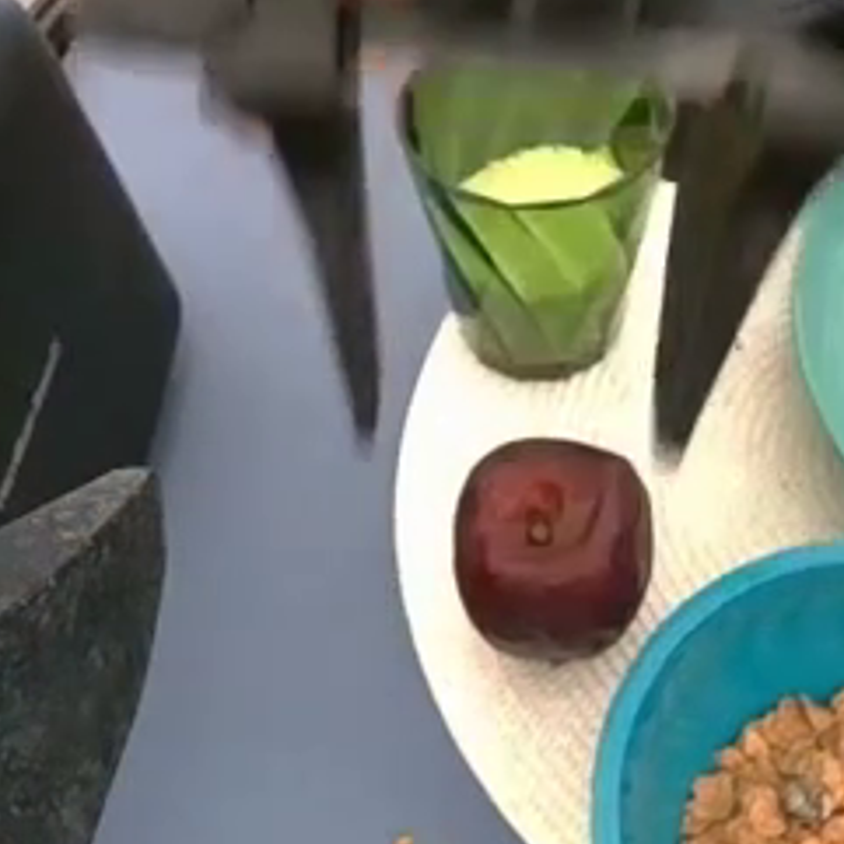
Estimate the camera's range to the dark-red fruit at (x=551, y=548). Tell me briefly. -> The dark-red fruit at (x=551, y=548) lies at roughly 32.2 centimeters from the camera.
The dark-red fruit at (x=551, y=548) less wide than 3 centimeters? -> Nope
